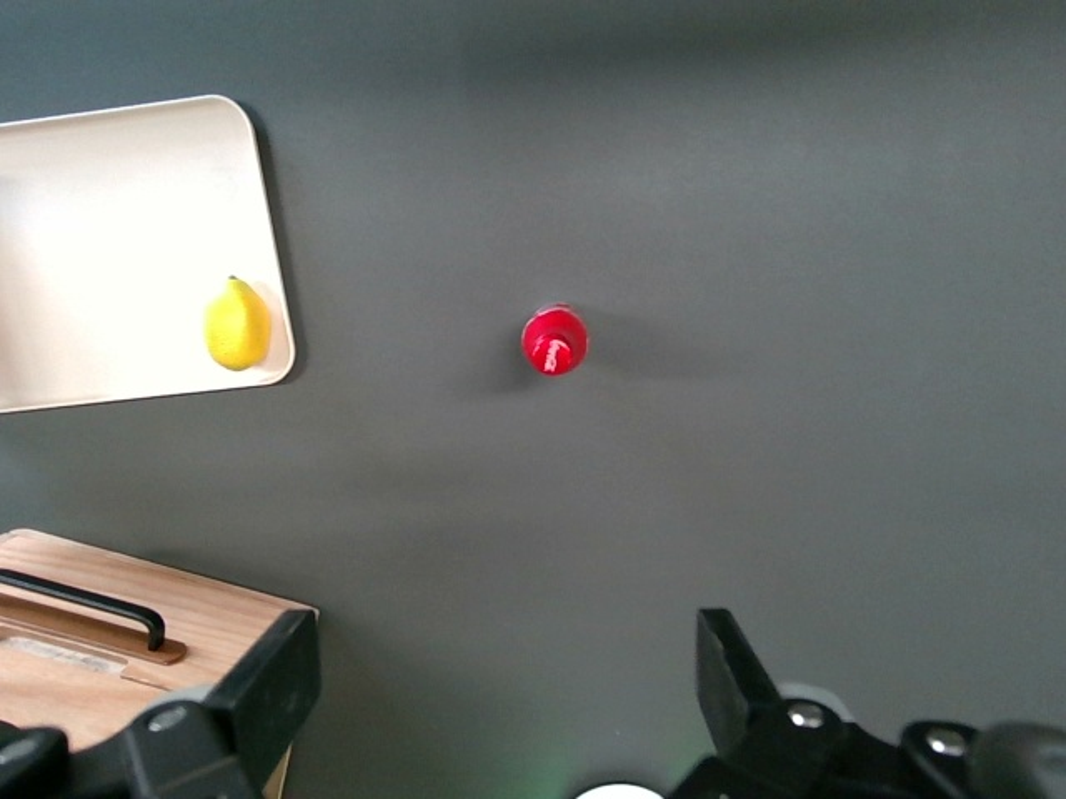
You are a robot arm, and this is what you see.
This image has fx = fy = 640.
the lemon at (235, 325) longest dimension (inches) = 3.4
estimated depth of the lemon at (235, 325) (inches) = 23.2
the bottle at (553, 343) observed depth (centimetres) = 49.4
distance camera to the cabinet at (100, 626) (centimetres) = 57.8
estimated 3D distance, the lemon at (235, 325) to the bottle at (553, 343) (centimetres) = 30.9
